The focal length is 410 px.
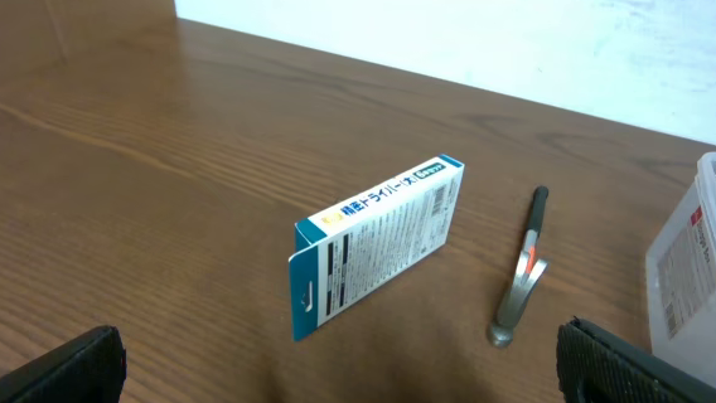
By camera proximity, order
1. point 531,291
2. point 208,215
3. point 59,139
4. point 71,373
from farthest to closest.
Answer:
point 59,139 → point 208,215 → point 531,291 → point 71,373

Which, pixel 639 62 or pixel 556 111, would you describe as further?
pixel 556 111

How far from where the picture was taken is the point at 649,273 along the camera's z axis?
12.84 inches

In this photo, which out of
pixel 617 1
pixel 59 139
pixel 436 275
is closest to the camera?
pixel 436 275

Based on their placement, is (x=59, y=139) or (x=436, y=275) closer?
(x=436, y=275)

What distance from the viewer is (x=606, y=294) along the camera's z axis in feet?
1.045

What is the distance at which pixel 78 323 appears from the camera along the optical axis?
25.4 cm

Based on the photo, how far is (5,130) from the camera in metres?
0.400

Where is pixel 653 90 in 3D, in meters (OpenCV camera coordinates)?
(0.373, -0.141, 0.514)

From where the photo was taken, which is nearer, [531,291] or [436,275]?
[531,291]

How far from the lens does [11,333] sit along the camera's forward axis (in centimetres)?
24.4

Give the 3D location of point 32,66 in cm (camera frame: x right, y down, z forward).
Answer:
(-40.0, -16.6, 49.1)

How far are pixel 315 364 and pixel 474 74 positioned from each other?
1.563 feet

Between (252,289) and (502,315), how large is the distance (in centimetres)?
17.4

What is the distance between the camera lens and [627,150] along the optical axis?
497mm

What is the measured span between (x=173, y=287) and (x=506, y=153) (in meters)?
0.365

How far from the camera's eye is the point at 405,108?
51.9 centimetres

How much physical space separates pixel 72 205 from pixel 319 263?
0.235 metres

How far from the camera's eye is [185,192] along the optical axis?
1.174 feet

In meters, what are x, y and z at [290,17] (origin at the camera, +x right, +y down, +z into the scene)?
(-0.105, -0.286, 0.629)

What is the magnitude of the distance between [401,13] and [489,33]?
0.124m

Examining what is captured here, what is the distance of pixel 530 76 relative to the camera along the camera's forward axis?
0.557 meters

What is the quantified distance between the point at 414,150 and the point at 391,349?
24.0 centimetres
